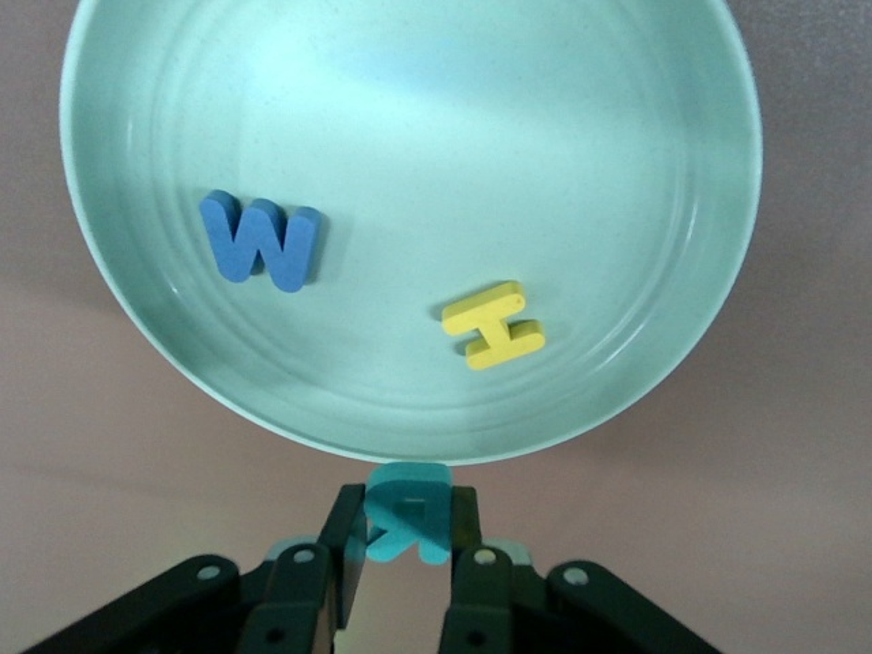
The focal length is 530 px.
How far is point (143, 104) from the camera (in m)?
0.152
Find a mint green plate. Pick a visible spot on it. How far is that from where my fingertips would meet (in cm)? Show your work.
Where the fingertips would meet: at (407, 532), depth ≈ 16.4 cm
Mint green plate: at (654, 123), depth ≈ 15.5 cm
Forward = object depth - fingertip depth = 15.5 - 16.4 = -0.9 cm
Right of the fingertips ≈ 7.4 cm
Down from the fingertips ≈ -12.4 cm
Distance = √(forward² + right² + down²) = √((-0.9)² + 7.4² + (-12.4)²) = 14.5 cm
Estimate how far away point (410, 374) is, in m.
0.220
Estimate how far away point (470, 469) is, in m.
0.270
